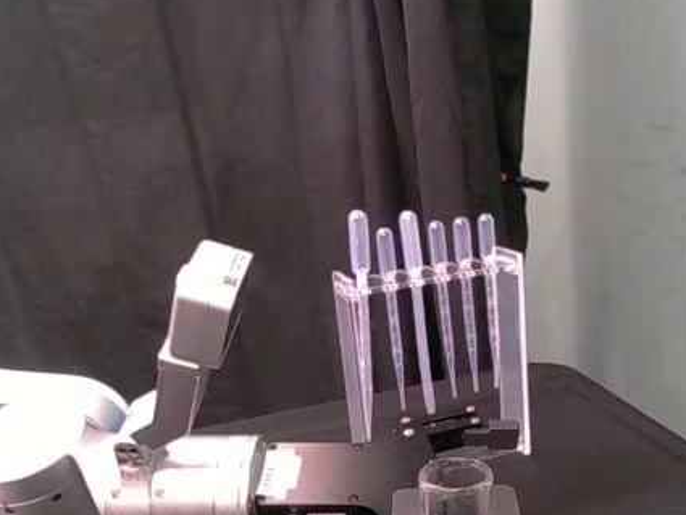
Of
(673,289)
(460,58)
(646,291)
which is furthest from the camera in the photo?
(646,291)

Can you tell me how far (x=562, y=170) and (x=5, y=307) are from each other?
1.113m

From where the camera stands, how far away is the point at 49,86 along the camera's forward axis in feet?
3.844

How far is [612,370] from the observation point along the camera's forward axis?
1168 millimetres

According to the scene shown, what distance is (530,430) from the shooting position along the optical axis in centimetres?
61.8

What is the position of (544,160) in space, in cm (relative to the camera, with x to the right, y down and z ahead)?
(42.9, -20.6, 132.2)

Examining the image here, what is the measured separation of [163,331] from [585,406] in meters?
0.857

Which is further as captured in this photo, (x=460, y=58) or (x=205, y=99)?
(x=205, y=99)

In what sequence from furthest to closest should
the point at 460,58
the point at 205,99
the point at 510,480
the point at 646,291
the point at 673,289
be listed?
the point at 205,99
the point at 646,291
the point at 673,289
the point at 460,58
the point at 510,480

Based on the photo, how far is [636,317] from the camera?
41.90 inches

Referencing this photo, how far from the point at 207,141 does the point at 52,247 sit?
0.357 m

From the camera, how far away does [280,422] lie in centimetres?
71.7

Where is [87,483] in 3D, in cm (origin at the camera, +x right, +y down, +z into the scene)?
(-13.3, 11.9, 34.5)

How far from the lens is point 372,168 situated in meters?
1.017

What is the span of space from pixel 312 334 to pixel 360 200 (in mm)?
300

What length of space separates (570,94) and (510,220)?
0.269 m

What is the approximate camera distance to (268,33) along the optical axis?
44.45 inches

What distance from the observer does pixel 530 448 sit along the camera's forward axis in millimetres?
568

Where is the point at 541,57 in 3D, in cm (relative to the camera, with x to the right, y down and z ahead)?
(40.6, -41.0, 127.8)

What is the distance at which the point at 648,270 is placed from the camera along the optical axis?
101.3cm

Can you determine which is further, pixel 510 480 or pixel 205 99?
pixel 205 99

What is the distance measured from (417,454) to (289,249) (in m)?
0.880

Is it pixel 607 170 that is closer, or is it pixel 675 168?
pixel 675 168
